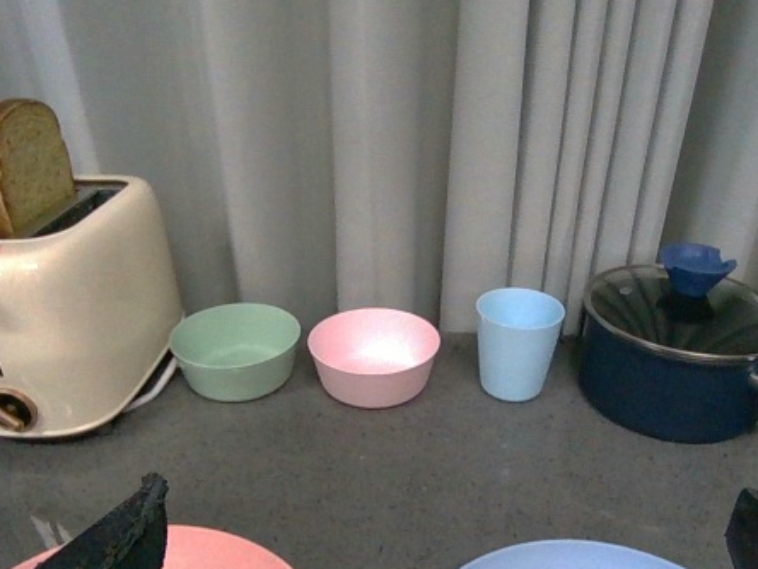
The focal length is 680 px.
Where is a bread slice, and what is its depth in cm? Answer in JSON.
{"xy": [23, 163], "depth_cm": 51.6}
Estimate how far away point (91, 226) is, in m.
0.522
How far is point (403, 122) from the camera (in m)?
0.602
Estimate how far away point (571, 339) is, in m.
0.709
